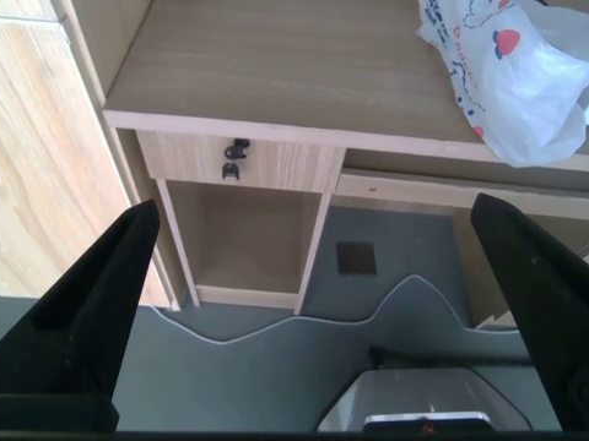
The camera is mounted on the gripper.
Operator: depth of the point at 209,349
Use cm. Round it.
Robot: 103 centimeters.
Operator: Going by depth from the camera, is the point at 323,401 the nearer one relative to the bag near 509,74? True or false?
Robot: False.
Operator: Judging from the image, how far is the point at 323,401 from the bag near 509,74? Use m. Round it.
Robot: 0.83 meters.
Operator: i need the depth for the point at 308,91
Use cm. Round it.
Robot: 56 centimeters.
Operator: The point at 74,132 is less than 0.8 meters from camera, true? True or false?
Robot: True.
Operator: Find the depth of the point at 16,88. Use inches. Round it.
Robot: 19 inches.
